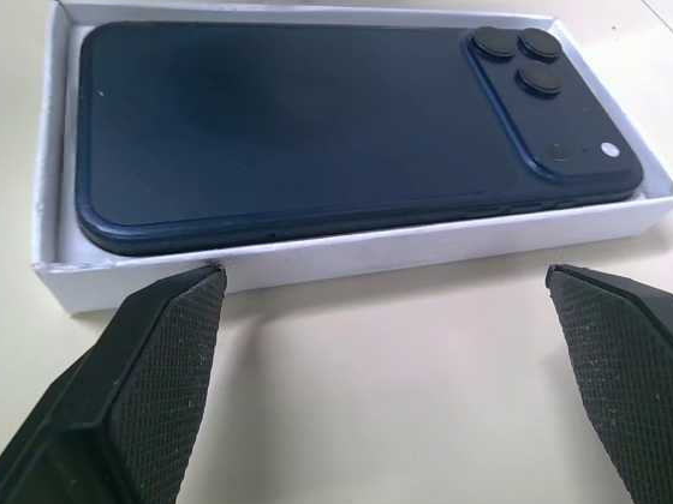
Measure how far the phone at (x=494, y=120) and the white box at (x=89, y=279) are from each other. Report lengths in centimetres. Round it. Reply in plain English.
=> As the crow flies, the phone at (x=494, y=120) to the white box at (x=89, y=279) is 12 cm.
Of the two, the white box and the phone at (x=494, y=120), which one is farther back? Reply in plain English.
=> Of the white box and the phone at (x=494, y=120), the one sitting further away is the phone.
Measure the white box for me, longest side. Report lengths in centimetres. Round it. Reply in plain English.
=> The maximum extent of the white box is roughly 18 cm.
